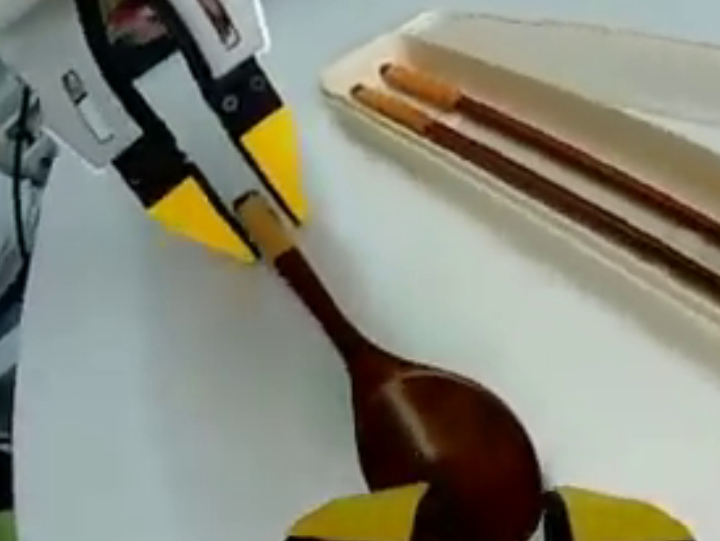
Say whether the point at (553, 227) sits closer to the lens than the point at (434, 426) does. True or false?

False

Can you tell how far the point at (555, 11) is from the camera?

0.263 metres

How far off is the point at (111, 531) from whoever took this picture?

0.163 metres

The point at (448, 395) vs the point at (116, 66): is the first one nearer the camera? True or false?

True

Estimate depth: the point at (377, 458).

0.134 metres

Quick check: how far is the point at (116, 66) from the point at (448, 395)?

0.150 metres

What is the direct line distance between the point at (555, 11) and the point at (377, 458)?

0.248 metres

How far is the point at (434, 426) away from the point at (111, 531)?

0.123 metres

